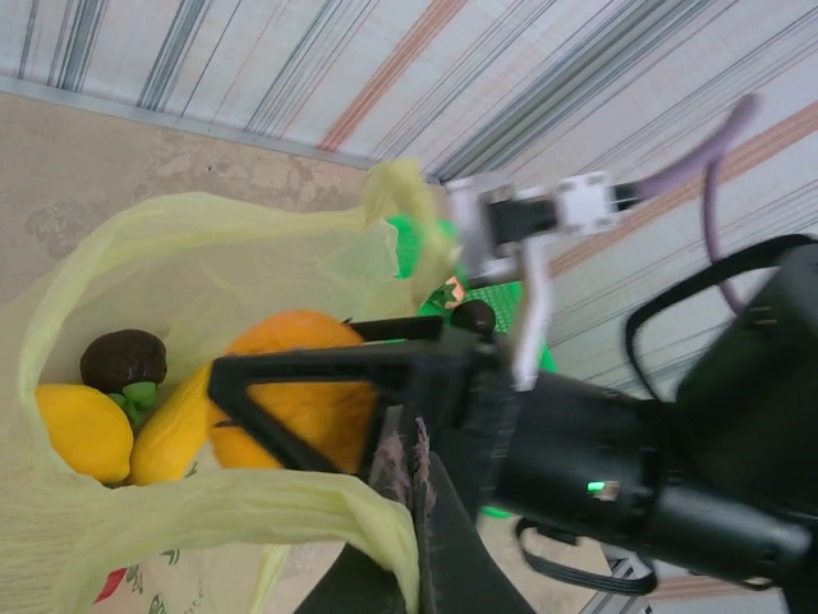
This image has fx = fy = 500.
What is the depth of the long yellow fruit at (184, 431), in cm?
39.3
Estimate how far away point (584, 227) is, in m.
0.164
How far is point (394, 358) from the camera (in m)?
0.153
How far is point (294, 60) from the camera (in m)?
0.607
